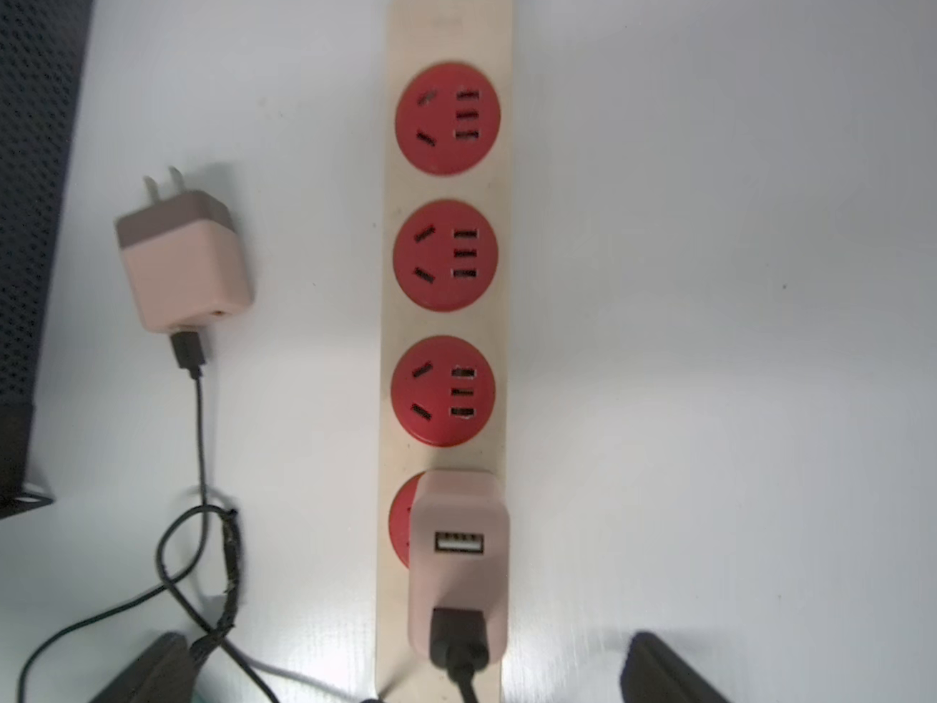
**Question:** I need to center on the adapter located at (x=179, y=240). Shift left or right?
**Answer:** left

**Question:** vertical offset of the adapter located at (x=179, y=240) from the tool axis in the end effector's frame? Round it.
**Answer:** Move 2 inches up.

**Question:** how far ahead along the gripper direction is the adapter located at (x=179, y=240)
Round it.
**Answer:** 5 inches or so.

